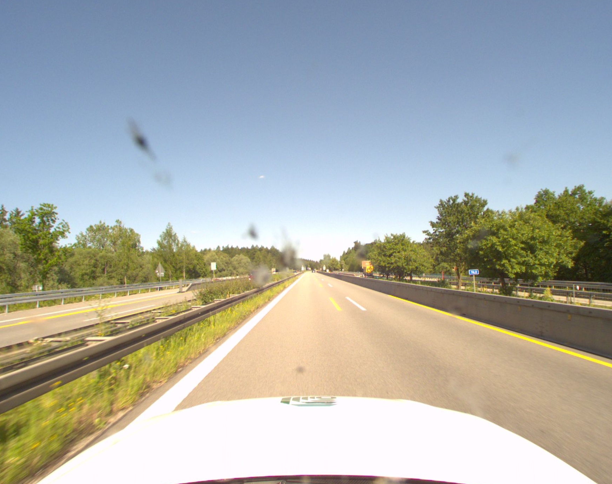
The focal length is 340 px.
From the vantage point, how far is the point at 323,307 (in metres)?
13.5

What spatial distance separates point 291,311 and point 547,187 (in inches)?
1878

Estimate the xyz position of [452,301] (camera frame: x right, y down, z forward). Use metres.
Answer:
(4.98, 2.03, 11.51)

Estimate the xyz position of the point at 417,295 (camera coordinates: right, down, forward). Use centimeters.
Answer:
(499, 238, 1514)

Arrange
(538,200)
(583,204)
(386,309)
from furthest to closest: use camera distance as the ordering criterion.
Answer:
(538,200) → (583,204) → (386,309)

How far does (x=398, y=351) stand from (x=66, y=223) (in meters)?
31.5

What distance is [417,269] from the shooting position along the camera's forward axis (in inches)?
1532

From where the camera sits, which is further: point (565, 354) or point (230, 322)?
point (230, 322)

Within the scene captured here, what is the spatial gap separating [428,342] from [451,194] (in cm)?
2553

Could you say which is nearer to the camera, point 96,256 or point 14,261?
point 14,261

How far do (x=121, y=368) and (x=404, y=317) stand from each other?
26.9 ft

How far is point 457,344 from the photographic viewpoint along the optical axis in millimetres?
6607

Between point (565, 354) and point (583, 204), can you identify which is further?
point (583, 204)

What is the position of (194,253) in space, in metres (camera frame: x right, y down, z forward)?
(-20.63, 2.21, 63.21)

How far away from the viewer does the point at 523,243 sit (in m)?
18.1

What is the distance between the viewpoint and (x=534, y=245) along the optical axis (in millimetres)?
18446

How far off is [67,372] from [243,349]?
339 centimetres

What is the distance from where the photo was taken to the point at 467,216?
27092 millimetres

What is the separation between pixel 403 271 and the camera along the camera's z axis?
4259 cm

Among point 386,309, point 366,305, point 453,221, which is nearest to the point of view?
point 386,309

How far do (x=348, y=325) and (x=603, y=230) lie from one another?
36480 mm

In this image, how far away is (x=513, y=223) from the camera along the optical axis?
1980 cm

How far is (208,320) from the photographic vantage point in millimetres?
8223
